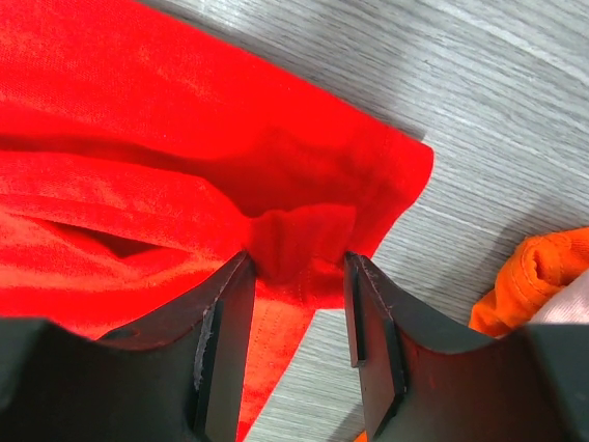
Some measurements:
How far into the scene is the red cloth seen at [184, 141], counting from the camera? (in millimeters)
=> The red cloth seen at [184, 141] sits about 144 mm away.
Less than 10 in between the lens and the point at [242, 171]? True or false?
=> true
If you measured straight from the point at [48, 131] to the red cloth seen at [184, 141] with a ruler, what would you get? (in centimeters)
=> Around 4.7 cm, point to point.
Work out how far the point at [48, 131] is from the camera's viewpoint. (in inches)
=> The camera is 5.7 in from the point at [48, 131].
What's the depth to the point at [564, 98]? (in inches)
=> The camera is 5.3 in from the point at [564, 98].
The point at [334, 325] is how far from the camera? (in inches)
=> It's about 7.8 in away.
